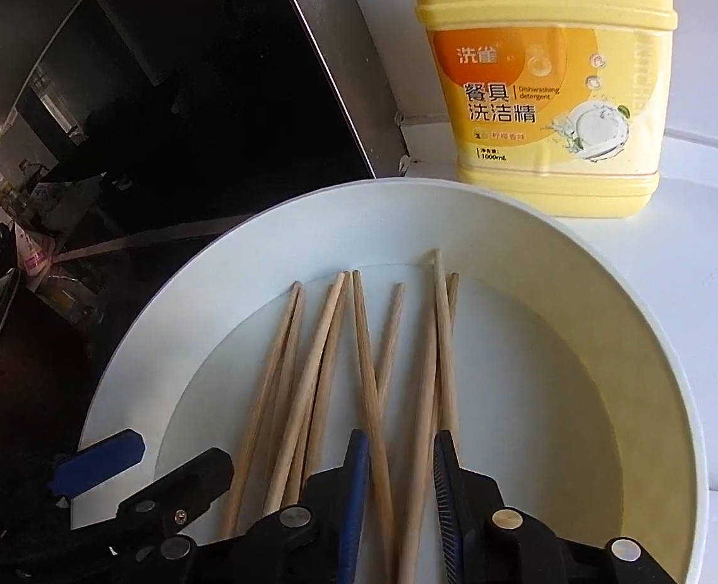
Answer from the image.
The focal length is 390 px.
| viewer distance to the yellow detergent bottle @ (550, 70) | 159 mm |
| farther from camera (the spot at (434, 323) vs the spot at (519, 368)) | The spot at (434, 323) |
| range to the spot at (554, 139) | 192 mm |
